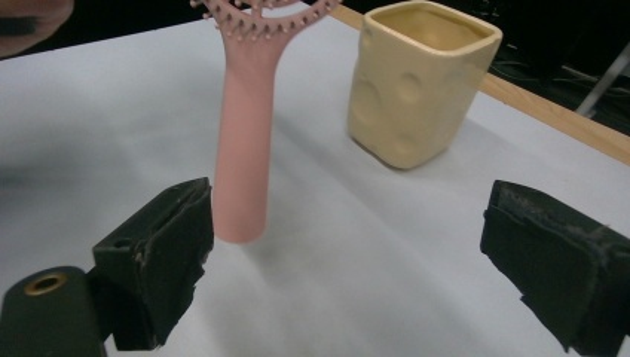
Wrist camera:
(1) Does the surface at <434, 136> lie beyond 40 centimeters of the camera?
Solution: No
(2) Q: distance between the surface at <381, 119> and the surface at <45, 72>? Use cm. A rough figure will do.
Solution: 38 centimeters
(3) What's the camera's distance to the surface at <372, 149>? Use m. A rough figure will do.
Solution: 0.29 meters
